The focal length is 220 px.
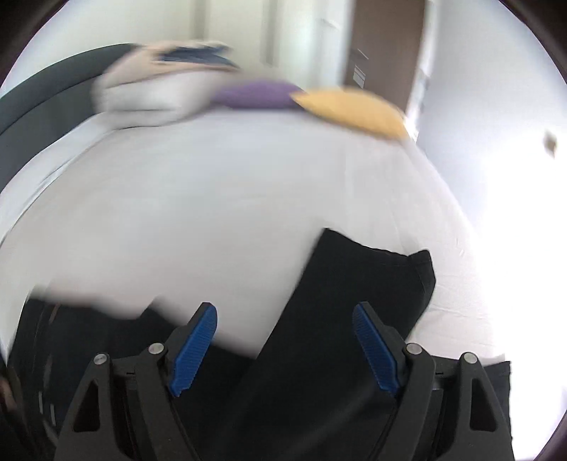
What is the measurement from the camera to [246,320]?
0.246m

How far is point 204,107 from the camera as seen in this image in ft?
2.559

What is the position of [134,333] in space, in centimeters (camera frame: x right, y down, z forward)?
(-18.1, 11.1, 20.6)

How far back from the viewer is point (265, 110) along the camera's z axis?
81.9 centimetres

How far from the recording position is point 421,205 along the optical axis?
1.380 ft

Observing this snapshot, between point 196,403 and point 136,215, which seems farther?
point 136,215

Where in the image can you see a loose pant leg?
(354, 301)

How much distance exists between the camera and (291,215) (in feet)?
1.217

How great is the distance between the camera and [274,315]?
25.4 centimetres

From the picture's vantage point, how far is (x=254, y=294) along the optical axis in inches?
10.62

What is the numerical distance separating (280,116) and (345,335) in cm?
81.8

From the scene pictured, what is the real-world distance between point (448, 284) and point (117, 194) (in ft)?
2.286

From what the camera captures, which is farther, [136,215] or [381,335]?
[136,215]

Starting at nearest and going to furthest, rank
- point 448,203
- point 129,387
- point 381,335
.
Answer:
1. point 129,387
2. point 381,335
3. point 448,203

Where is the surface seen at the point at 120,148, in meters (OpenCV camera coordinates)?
(-0.601, -0.352, 0.587)

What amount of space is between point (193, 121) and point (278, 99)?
1.157 feet

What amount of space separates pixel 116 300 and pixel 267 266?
230 millimetres

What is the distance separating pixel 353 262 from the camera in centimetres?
28.8
